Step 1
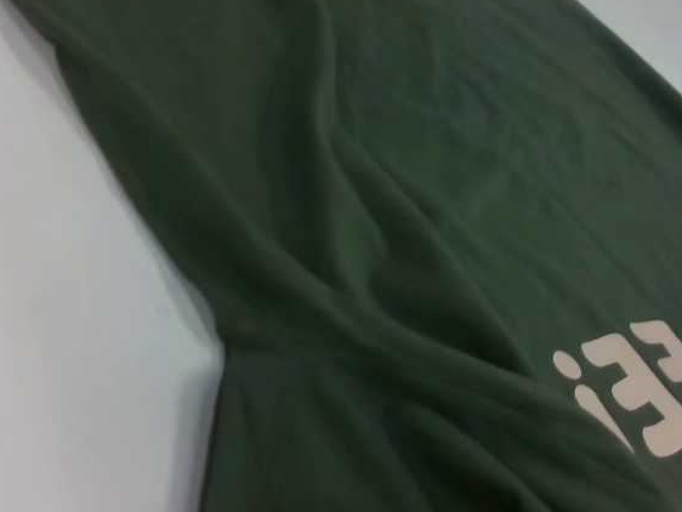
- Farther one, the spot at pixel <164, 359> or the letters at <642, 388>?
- The letters at <642, 388>
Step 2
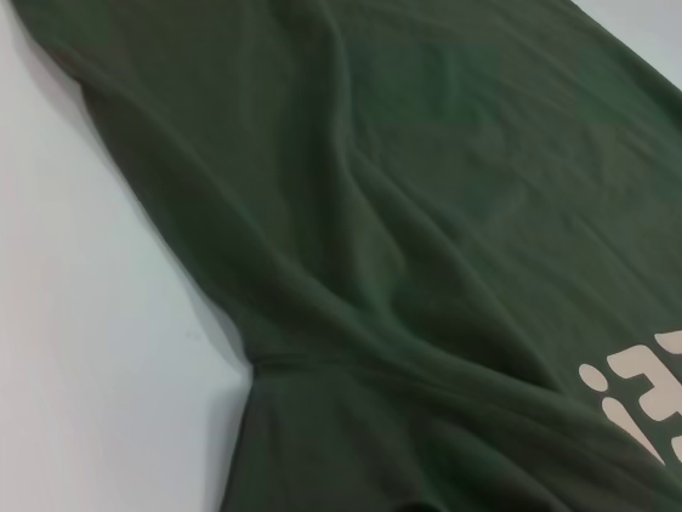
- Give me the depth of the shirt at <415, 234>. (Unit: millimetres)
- 290 mm
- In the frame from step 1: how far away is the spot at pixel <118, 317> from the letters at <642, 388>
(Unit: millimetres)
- 217 mm
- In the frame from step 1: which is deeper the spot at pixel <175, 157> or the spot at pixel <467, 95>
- The spot at pixel <467, 95>
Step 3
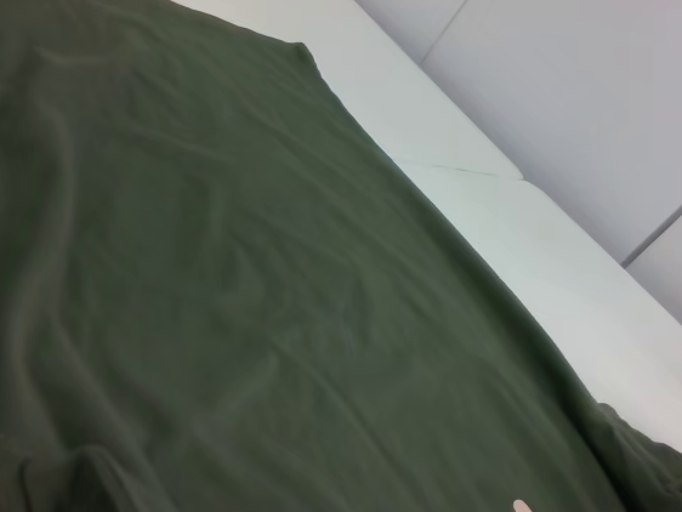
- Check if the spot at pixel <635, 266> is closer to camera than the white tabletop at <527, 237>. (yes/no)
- No
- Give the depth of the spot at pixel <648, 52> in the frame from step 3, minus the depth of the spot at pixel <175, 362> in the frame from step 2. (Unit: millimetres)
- 631 mm
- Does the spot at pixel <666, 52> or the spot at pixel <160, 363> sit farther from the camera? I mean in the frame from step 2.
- The spot at pixel <666, 52>
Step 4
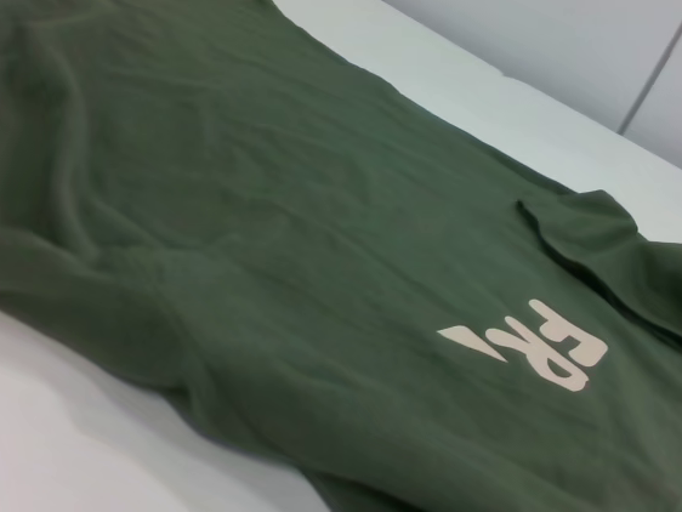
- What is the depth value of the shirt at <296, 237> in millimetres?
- 369 mm
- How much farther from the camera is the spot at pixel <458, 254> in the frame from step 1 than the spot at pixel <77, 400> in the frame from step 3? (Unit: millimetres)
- 67 mm
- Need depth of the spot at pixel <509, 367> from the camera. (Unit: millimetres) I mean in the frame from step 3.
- 475 mm
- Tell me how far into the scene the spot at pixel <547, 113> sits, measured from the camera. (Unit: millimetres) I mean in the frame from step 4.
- 829 mm
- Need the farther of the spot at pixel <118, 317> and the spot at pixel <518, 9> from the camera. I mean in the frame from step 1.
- The spot at pixel <518, 9>
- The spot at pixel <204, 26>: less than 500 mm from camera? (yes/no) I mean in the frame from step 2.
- Yes
